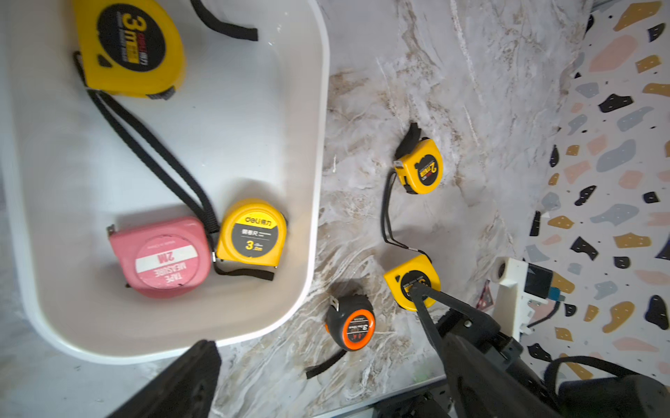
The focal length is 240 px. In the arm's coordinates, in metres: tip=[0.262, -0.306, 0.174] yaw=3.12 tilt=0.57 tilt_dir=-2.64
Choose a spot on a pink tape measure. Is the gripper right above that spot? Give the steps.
Pink tape measure: at (163, 258)
Spot straight below the gripper: (259, 251)
Gap right in the image ≈ -0.071 m
Gap up in the image ≈ 0.004 m
Image right, in the arm's axes = (cos(yaw), sin(yaw)) = (cos(3.12), sin(3.12)) = (-1.000, 0.022)
Image up, in the arm's axes = (-sin(yaw), cos(yaw)) = (-0.022, -1.000)
Move = gap right × image right + gap up × image up = -0.071 × (-1.000, 0.022) + 0.004 × (-0.022, -1.000) = (0.071, -0.006) m
Target = tip + move = (0.262, -0.306) + (0.071, -0.006) = (0.333, -0.312) m
Distance to move = √(0.071² + (-0.006)²) = 0.071 m
Lined up (within 0.02 m)? 0.071 ≥ 0.02, so no
